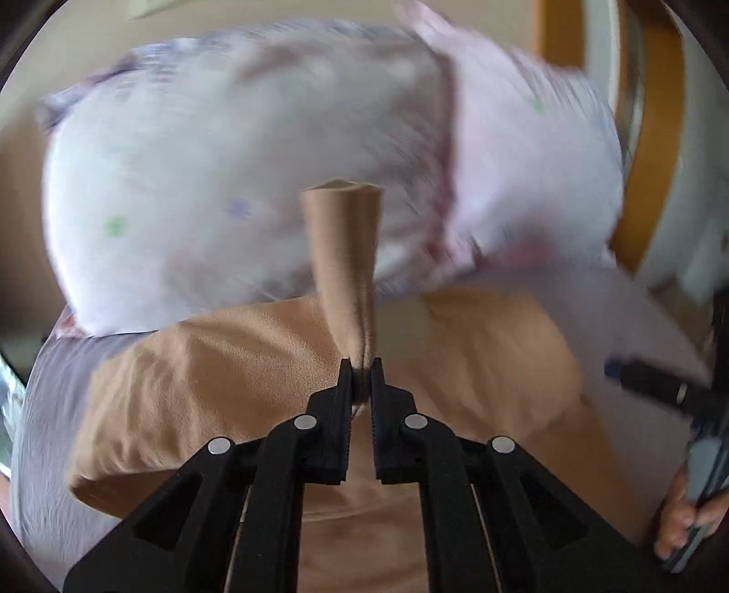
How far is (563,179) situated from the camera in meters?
0.320

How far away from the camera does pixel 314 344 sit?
8.89 inches

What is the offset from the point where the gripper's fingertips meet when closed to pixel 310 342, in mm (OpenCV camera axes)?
(-43, 3, 97)

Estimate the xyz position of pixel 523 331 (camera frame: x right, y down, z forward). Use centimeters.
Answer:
(16.6, 3.5, 25.8)

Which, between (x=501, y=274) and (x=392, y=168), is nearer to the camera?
(x=392, y=168)

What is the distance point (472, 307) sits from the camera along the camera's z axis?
0.285 meters

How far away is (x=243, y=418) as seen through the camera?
0.592ft

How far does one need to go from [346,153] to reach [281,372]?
212 millimetres

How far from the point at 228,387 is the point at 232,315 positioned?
77mm

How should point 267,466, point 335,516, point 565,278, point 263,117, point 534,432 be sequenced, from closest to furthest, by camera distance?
point 267,466, point 335,516, point 534,432, point 263,117, point 565,278

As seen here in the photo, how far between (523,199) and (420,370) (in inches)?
11.83

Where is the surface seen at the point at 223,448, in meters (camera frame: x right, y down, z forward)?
(-0.041, 0.045, 0.067)

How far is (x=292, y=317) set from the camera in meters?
0.242

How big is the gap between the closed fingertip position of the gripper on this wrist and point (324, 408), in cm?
4.2

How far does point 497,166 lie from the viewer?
32.9 cm

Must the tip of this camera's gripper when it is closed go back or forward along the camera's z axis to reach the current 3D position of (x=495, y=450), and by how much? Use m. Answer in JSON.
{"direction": "back", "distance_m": 0.063}

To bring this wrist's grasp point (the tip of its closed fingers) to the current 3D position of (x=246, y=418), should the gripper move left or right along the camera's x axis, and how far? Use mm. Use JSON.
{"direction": "left", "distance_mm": 86}

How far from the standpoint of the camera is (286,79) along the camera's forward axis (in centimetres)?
19.9

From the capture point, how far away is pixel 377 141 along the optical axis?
0.261 meters

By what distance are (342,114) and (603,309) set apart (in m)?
0.423

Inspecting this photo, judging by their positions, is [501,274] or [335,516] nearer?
[335,516]

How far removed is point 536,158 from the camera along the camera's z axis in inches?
12.10

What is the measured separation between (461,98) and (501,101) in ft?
0.202

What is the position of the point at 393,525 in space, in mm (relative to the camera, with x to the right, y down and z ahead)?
(19, 142, 132)

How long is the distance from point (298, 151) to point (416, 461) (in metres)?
0.259

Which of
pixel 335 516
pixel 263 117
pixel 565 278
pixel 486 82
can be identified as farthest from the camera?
pixel 565 278
